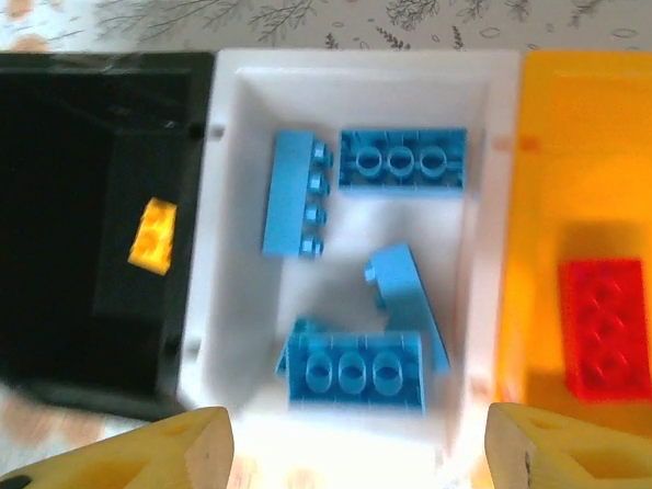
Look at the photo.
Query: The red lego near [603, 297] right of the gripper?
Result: yes
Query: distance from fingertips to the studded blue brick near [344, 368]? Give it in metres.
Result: 0.095 m
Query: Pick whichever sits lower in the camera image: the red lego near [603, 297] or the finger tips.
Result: the finger tips
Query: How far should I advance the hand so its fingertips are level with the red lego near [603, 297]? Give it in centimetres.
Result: 10.0 cm
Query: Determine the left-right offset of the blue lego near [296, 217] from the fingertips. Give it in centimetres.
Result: left: 2.9 cm
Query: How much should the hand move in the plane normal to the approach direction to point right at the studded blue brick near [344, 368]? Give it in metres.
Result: left: 0.005 m, down: 0.050 m
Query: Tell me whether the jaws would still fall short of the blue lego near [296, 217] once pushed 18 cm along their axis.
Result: no
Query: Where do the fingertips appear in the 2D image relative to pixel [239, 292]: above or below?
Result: below
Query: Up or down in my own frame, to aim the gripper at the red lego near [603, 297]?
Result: down
